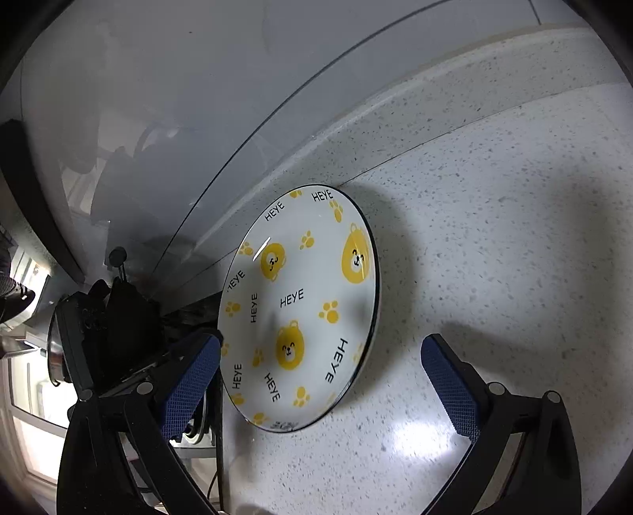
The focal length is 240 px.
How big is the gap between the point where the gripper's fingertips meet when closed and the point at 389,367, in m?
0.052

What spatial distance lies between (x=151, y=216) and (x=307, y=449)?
0.436 metres

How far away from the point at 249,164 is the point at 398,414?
0.931 ft

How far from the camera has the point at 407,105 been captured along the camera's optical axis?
161 mm

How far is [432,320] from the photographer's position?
0.126 meters

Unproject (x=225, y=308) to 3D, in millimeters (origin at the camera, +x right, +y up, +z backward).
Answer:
(-98, -44, -248)

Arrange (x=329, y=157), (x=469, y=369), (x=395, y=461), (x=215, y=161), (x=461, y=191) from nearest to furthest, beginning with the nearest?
(x=469, y=369)
(x=395, y=461)
(x=461, y=191)
(x=329, y=157)
(x=215, y=161)

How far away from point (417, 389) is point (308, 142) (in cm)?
23.2

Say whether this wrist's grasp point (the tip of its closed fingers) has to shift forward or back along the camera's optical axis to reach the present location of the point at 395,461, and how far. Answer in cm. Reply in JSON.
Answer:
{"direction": "back", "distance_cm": 2.3}

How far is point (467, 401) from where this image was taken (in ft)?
0.202

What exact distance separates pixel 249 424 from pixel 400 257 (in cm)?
22.1

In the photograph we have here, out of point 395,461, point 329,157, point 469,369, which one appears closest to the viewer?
point 469,369

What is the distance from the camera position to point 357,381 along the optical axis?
14.7 cm

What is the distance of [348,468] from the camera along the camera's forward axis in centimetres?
12.3

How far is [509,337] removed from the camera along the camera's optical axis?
0.090 metres

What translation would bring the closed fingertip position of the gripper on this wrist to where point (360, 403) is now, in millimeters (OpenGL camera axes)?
(29, -53, -10)

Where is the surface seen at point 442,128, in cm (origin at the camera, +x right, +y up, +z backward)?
(10.6, 11.5, -15.6)

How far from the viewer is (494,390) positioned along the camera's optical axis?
0.060 m

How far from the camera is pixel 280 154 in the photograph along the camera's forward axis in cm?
24.2

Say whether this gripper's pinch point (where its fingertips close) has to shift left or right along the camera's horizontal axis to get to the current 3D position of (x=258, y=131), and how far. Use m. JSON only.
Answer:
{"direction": "left", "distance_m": 0.061}

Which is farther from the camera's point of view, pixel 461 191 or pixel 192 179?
pixel 192 179

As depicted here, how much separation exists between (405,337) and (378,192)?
0.115 m

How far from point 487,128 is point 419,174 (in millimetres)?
71

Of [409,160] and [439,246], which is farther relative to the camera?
[409,160]

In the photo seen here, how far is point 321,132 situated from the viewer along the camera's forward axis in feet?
0.686

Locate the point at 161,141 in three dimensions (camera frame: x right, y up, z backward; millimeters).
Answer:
(-187, 153, -219)

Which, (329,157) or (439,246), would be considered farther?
(329,157)
